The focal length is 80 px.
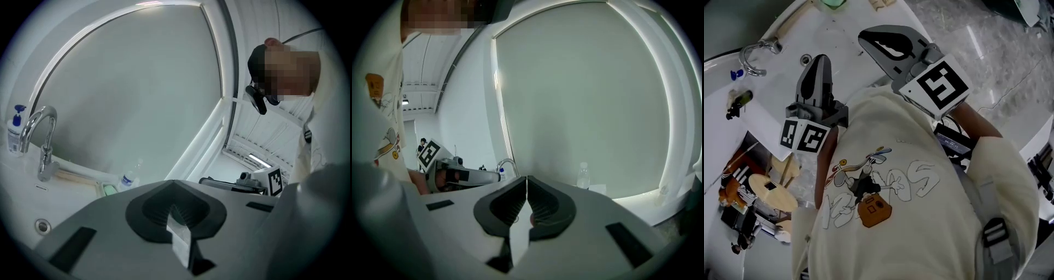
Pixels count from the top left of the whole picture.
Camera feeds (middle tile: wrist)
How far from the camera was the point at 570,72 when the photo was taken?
445 mm

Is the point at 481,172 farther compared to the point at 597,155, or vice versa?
the point at 597,155

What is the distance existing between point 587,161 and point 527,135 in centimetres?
51.0

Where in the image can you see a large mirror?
(582, 98)

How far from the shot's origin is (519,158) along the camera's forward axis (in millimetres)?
805

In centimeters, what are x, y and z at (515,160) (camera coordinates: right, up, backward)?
(-12.0, -22.7, -83.8)

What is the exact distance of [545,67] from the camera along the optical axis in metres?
0.515

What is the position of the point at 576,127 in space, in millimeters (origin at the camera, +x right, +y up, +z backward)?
(331, 77, -507)

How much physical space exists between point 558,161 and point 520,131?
1.339ft

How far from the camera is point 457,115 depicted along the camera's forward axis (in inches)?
37.90

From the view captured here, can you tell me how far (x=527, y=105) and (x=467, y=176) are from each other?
2.096ft

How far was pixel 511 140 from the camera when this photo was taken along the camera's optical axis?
0.803 metres

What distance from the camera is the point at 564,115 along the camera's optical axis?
1.746ft

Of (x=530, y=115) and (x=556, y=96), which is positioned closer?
(x=556, y=96)

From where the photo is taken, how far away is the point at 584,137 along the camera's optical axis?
1.614 ft

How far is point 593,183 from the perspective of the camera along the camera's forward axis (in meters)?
0.500

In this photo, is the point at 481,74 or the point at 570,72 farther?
the point at 481,74

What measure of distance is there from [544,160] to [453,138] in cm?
159.8
